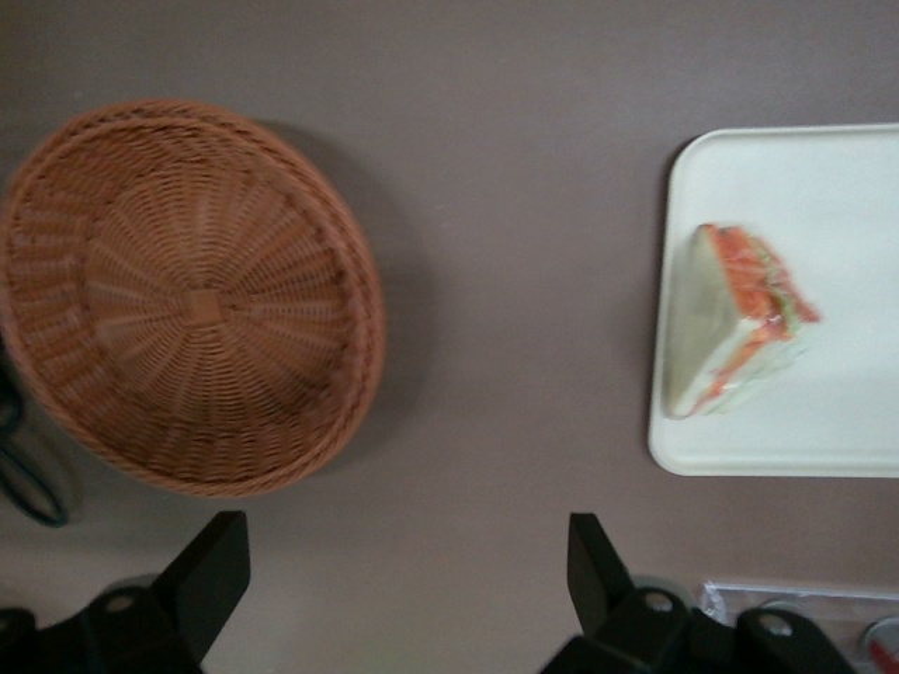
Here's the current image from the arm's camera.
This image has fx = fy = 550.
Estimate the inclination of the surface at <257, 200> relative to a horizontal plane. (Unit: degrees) 3
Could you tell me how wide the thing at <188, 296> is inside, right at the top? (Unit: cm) 27.5
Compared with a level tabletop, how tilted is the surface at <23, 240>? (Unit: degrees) 53
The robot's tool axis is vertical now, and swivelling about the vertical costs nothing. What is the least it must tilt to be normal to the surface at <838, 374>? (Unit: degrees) 0
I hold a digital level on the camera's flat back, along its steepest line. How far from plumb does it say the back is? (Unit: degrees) 73
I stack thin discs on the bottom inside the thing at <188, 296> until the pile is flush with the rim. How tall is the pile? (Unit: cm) 4.6
